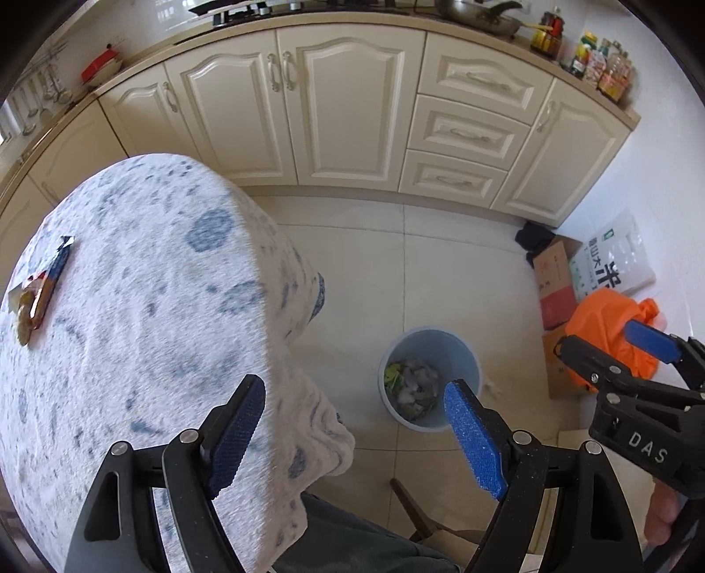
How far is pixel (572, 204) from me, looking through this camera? 840 mm.
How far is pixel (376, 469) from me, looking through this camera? 713 mm.
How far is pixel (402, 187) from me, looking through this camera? 1031 mm.
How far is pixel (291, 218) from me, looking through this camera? 1041 mm.
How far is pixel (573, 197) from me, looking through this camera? 822 mm.
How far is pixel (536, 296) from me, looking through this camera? 967 mm.
